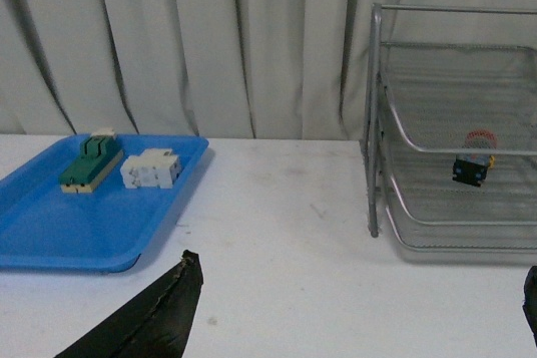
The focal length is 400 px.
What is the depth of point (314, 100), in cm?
69.3
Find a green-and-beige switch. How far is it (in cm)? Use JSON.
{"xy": [90, 160], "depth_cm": 61.4}
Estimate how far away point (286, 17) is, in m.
0.623
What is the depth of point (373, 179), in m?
0.535
